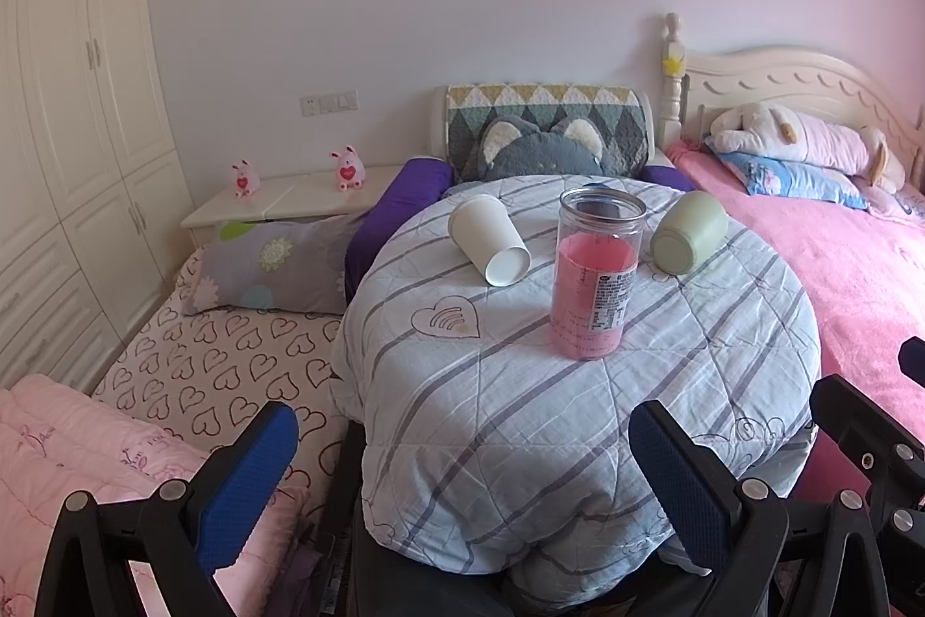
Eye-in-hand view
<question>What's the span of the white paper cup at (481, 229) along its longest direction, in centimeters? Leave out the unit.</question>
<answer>10.8</answer>
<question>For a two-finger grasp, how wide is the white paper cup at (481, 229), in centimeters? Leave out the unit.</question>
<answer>6.1</answer>
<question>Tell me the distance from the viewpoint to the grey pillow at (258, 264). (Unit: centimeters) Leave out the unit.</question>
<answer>113.7</answer>
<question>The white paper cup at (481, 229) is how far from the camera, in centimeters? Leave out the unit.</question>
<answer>42.4</answer>
